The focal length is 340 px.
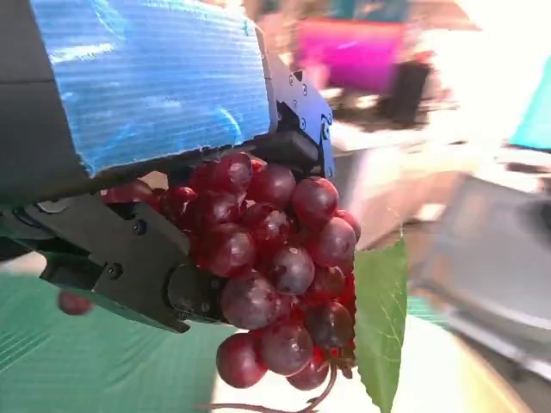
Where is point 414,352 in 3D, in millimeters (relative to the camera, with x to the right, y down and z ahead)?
(146, 150, 350)

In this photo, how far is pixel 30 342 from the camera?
32.0 centimetres

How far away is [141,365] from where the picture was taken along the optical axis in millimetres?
316

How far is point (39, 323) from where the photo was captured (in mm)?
342

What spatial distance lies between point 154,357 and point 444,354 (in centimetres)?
28.7

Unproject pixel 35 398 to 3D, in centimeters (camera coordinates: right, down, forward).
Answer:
(-19.3, 15.4, 27.1)

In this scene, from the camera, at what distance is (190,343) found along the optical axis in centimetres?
34.9

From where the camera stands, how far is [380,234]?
2217 millimetres

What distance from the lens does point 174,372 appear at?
0.313m

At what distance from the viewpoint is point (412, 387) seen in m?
0.326

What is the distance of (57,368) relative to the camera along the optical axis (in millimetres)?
298

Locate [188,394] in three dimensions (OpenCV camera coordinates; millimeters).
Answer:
(-75, 163, 294)

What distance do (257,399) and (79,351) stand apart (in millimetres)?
177

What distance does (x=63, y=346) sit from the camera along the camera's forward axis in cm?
32.2

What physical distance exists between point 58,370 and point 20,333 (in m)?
0.068

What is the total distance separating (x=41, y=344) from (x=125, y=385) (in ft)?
0.325

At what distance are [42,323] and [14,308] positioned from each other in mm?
42
